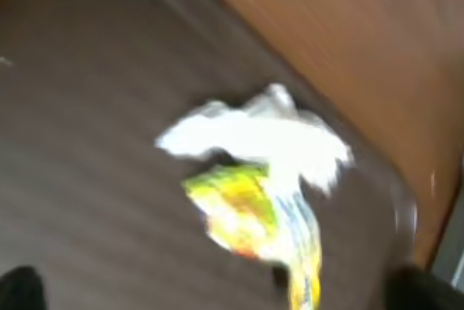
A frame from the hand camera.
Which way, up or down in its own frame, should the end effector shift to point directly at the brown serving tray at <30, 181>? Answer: Down.
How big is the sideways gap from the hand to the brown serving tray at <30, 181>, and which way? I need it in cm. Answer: Left by 9.5 cm.
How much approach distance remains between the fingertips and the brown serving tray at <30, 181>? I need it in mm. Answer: 131 mm.
